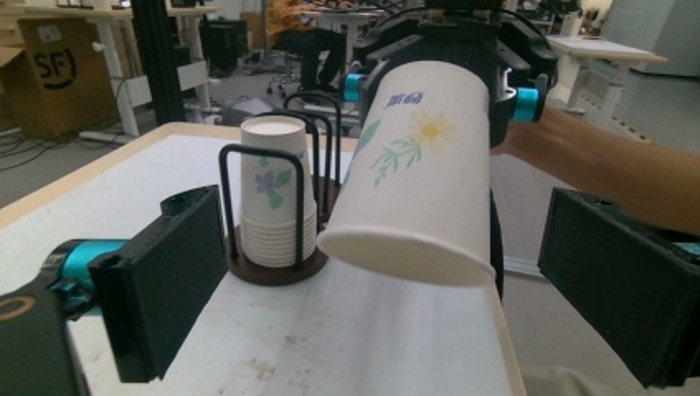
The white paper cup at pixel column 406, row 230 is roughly 51 millimetres across.
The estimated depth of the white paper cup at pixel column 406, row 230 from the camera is 107 millimetres.
